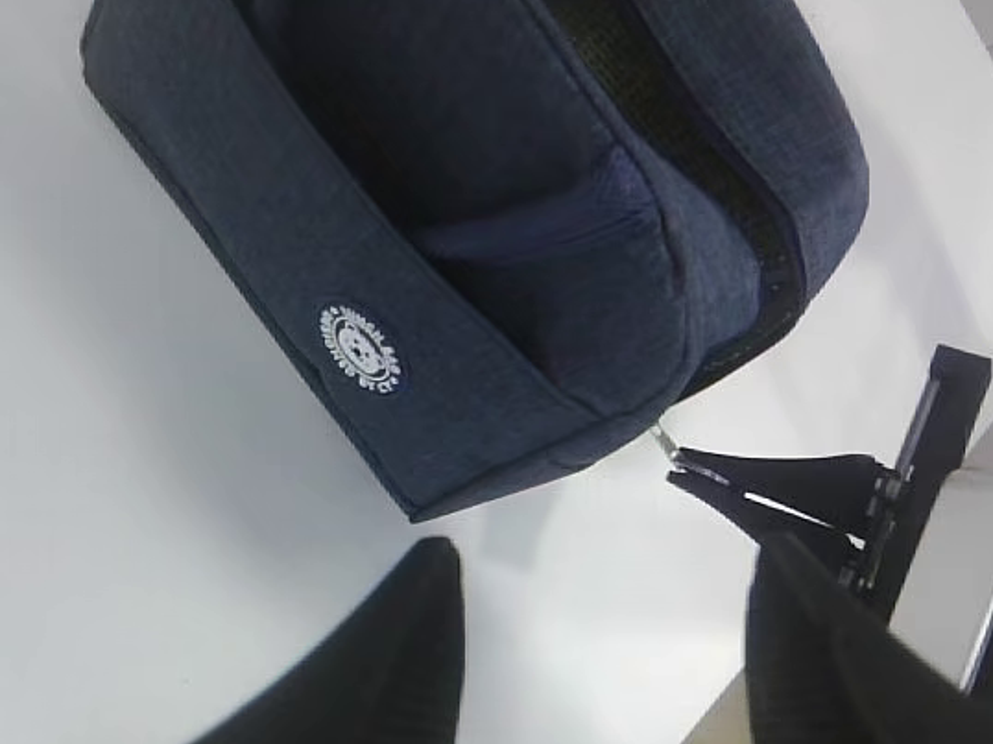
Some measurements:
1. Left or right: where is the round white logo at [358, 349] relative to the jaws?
left
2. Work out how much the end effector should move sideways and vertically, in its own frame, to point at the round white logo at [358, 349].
left 8.3 cm, down 3.2 cm
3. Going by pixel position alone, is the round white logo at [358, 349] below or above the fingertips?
above
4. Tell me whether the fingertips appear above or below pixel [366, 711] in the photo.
above
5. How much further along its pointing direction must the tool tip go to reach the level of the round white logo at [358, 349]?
19.0 cm
